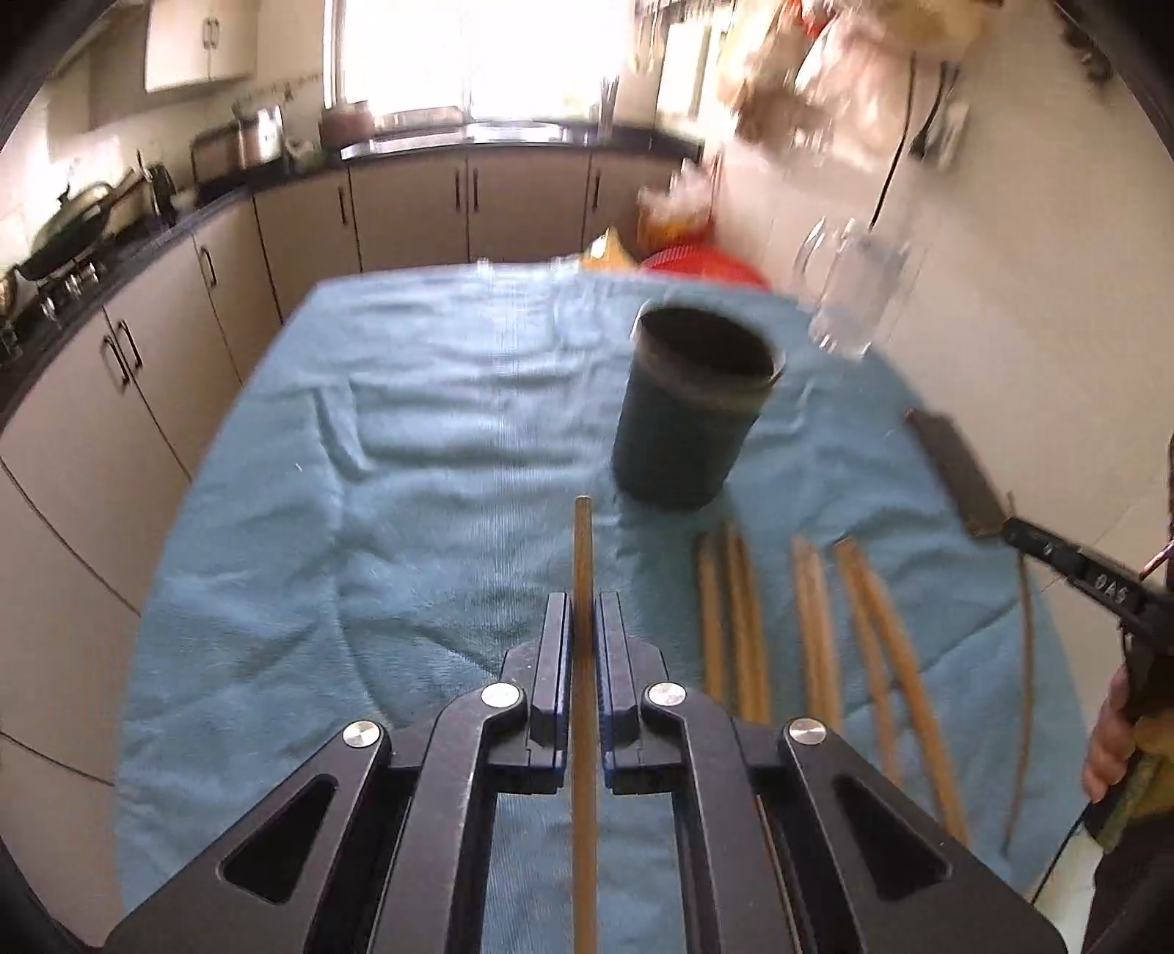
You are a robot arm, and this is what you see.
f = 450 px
Before the grasp: does the dark holder cup at pixel (x=690, y=411) fit within a 10 cm grip aperture? Return a boolean.
Answer:
True
how far away is the dark holder cup at pixel (x=690, y=411) from the bench at pixel (x=411, y=454)
I need it in centimetres. Use a full sentence.
Answer:
From the bench at pixel (x=411, y=454) to the dark holder cup at pixel (x=690, y=411) it is 17.9 cm.
Now determine: the dark holder cup at pixel (x=690, y=411) or the bench at pixel (x=411, y=454), which is farther from the camera? Use a full sentence.
Answer:
Seen from the camera, of the dark holder cup at pixel (x=690, y=411) and the bench at pixel (x=411, y=454) the further one is the bench.
